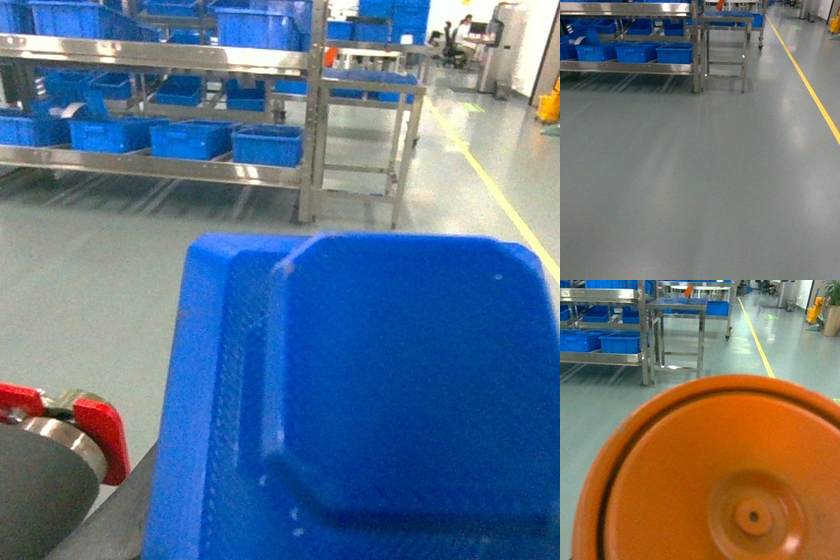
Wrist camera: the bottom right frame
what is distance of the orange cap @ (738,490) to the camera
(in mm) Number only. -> 97
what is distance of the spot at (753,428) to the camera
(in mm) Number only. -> 102
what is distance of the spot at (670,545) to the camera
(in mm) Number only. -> 84
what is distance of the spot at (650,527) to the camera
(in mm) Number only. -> 84
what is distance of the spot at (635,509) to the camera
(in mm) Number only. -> 84
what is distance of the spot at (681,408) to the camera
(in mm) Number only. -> 100
